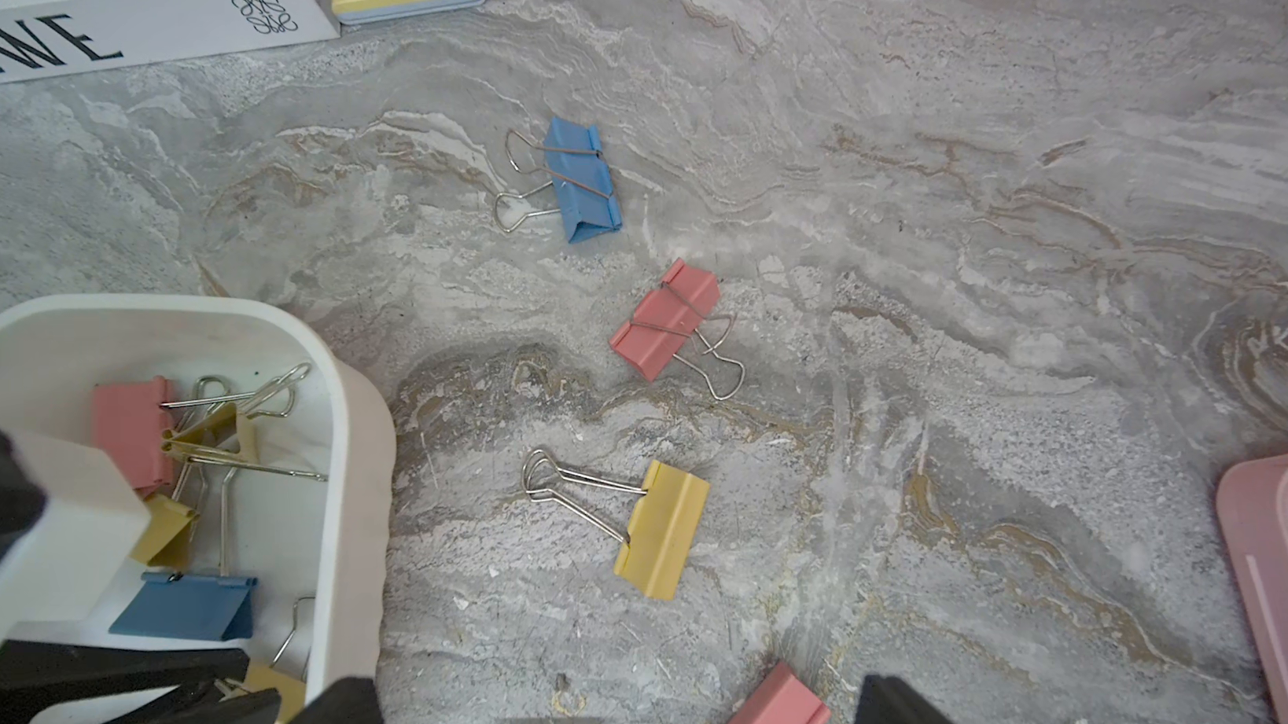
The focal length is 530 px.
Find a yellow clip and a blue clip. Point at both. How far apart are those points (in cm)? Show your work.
Yellow clip: pixel (665, 513), depth: about 22.5 cm
Blue clip: pixel (183, 604), depth: about 23.1 cm
Gap across the image: about 21.4 cm
Depth gap = 23.1 - 22.5 = 0.6 cm
Straight-line distance = sqrt(gap across the image^2 + depth gap^2) = sqrt(21.4^2 + 0.6^2) = 21.4 cm
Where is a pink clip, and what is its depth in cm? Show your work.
Position in the image: (130, 421)
Edges: (93, 436), (163, 433)
Apparent size = sqrt((163 - 93)^2 + (436 - 433)^2) = 70 px
Actual size: about 3.0 cm
Distance from the camera = focal length * actual size / apparent size = 530 * 3.0 / 70 = 22.7 cm
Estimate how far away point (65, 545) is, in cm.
11.6
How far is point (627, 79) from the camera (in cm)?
27.1
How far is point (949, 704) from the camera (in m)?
0.228
